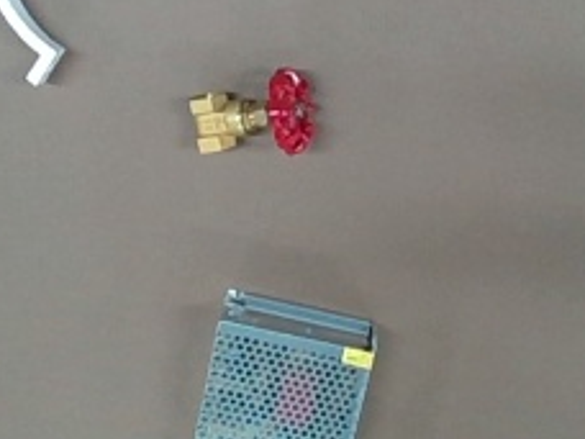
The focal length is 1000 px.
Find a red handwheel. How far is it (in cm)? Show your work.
Location: (291, 114)
Edges: (292, 70), (292, 155)
Size in the image = 155 − 70 = 85 px
Real size ≈ 5.0 cm
Depth = focal length × real size / size in the image = 1000 × 5.0 / 85 = 58.8 cm
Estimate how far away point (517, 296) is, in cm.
64.1
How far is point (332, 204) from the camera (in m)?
0.635
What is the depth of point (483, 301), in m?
0.643
